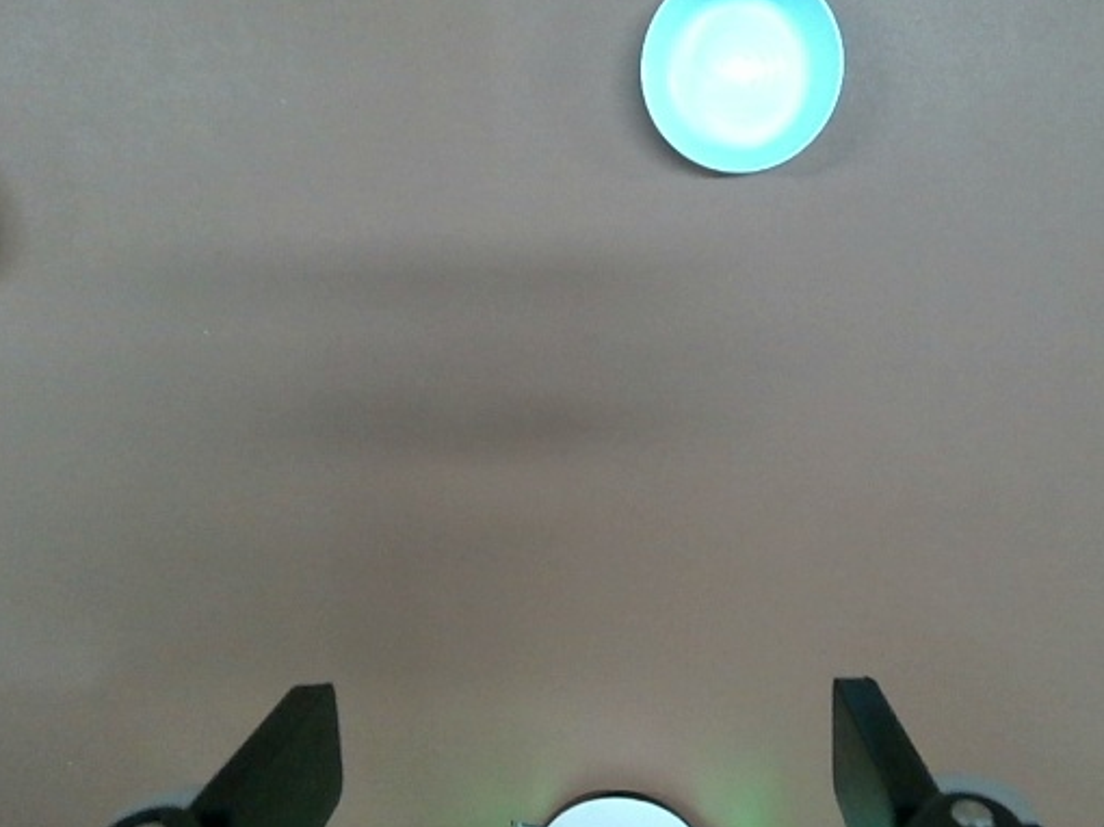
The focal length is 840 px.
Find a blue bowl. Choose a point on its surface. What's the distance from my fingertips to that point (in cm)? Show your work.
Where the fingertips would meet: at (586, 693), depth ≈ 16.4 cm
Blue bowl: at (745, 44), depth ≈ 53.0 cm
Forward = object depth − fingertip depth = 53.0 − 16.4 = 36.6 cm
Right of the fingertips ≈ 7.7 cm
Down from the fingertips ≈ -27.8 cm
Straight-line distance = √(forward² + right² + down²) = √(36.6² + 7.7² + (-27.8)²) = 46.6 cm
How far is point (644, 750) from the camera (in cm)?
69.7
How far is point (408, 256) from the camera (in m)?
0.586
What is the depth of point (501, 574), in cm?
65.6
